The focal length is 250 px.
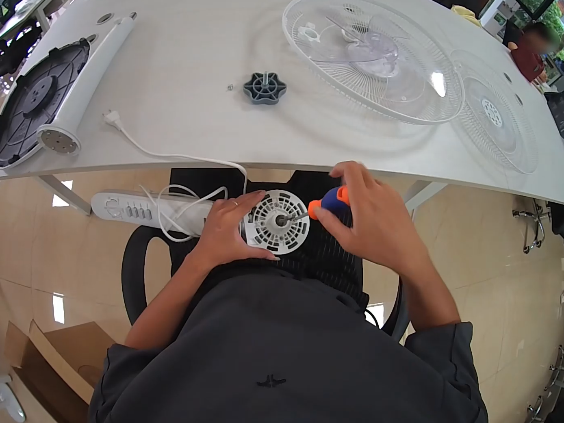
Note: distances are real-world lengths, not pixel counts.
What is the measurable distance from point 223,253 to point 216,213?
0.223ft

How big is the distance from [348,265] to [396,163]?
0.731 feet

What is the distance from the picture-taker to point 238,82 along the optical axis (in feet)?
1.41

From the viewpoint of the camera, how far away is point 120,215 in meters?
0.47

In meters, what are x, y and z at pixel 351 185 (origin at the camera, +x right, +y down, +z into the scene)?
(0.078, -0.029, 0.270)

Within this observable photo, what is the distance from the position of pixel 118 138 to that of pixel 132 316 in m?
0.36

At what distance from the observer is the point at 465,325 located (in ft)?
0.92

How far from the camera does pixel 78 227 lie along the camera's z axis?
1.01 metres

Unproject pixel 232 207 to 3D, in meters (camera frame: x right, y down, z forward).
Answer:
(-0.083, -0.007, 0.411)

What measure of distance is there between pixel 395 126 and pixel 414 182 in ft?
1.57

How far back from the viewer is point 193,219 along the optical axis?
449 mm

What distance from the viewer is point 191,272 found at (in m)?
0.37

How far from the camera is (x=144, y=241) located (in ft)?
1.50

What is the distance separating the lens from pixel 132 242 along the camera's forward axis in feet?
1.49

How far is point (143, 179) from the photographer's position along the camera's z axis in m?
1.19

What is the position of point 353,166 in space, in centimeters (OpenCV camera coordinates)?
(8.1, -5.1, 27.3)
